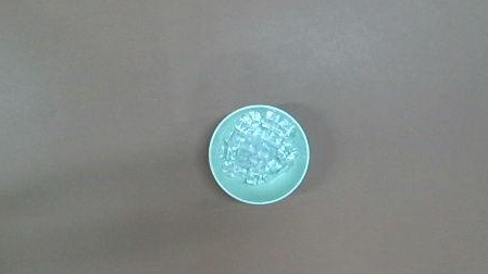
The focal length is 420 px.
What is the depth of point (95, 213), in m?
0.620
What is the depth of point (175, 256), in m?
0.633
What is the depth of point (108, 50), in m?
0.589
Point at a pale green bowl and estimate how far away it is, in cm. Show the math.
Pixel: (219, 169)
Edge pixels: (209, 155), (310, 155)
Size in the image = 310 - 209 = 101 px
True size ≈ 13.7 cm
Depth = focal length × true size / size in the image = 420 × 13.7 / 101 = 57.0 cm
